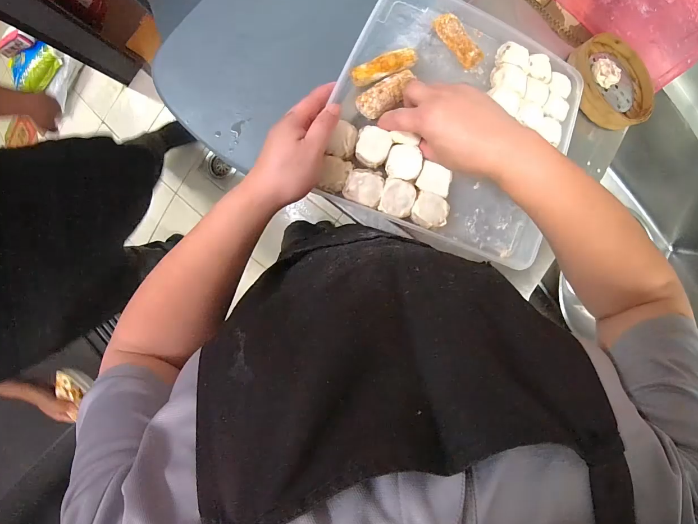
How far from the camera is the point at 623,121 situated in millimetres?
334

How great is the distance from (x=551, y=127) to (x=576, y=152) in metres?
0.078

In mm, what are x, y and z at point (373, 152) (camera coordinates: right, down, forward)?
(25, -117, 357)

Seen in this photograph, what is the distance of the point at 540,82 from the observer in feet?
1.172

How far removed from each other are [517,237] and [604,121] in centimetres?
22.2

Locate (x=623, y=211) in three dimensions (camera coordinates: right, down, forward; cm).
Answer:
(23.5, -4.3, 22.7)

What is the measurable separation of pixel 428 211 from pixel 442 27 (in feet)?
0.775

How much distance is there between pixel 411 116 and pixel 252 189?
0.167 m

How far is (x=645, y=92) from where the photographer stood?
340mm

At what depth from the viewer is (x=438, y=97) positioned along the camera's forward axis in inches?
11.68

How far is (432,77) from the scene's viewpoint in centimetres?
38.2

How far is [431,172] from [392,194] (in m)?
0.053

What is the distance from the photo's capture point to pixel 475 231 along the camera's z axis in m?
0.409

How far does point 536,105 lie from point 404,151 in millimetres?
194

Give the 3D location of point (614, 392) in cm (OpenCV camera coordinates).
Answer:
(16.0, 8.5, 15.5)

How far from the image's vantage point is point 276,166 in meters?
0.308

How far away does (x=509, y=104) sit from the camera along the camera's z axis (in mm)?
364

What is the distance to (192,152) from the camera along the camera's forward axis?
1153mm
